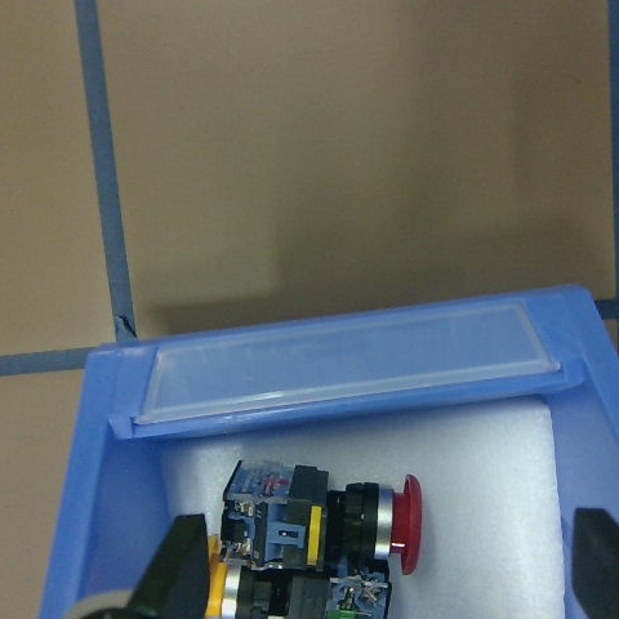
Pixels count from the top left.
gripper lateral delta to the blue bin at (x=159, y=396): left 7.9 centimetres
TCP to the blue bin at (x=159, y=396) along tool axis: 6.3 centimetres
